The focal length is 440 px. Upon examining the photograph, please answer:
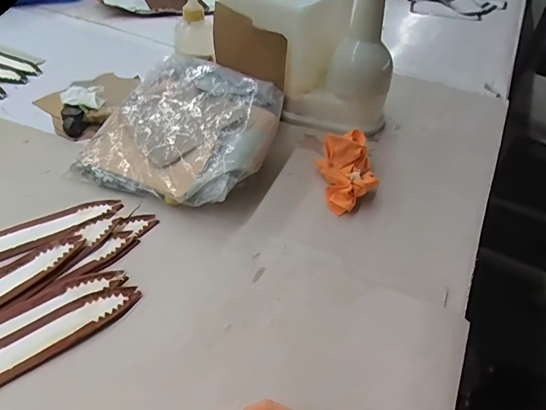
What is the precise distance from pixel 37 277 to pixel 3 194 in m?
0.154

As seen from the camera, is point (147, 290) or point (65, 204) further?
point (65, 204)

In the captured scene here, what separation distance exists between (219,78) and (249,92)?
0.202 feet

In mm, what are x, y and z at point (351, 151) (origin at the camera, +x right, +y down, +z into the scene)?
(91, -62, 504)

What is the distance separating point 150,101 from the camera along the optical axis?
0.578 m

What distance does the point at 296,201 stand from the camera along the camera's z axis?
508mm

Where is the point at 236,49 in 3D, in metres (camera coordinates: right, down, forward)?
(-0.051, -0.219, 0.616)

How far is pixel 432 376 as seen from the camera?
13.62 inches

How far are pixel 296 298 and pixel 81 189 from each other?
290 mm

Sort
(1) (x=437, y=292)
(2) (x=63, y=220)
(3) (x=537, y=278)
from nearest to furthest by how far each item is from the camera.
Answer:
(1) (x=437, y=292) → (2) (x=63, y=220) → (3) (x=537, y=278)

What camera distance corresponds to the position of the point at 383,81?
58.6 cm

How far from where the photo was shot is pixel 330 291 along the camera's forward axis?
0.412 metres

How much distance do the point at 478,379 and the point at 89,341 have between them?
2.615 feet

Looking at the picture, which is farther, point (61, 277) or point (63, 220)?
point (63, 220)

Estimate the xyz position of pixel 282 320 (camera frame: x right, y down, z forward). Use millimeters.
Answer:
(8, 102, 386)

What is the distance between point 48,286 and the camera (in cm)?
40.2

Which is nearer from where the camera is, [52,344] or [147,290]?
[52,344]

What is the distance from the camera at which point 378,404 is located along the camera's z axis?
1.098ft

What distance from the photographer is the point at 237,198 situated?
0.505 metres

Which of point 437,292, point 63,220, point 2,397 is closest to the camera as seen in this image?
point 2,397

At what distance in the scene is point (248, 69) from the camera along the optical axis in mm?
627

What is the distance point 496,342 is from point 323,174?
1.097 metres

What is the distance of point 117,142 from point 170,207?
0.373ft
